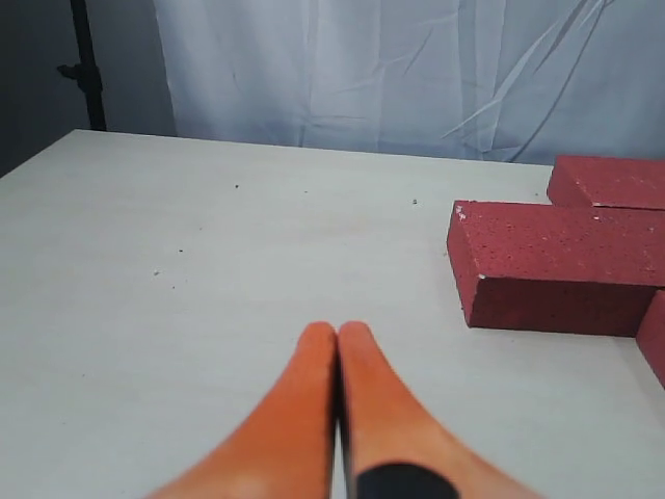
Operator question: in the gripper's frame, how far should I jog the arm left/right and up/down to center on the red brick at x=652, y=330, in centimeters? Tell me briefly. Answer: You'd move 23.2 centimeters to the right and 13.0 centimeters down.
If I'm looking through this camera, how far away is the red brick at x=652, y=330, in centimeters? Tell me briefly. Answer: Approximately 37.5 centimeters.
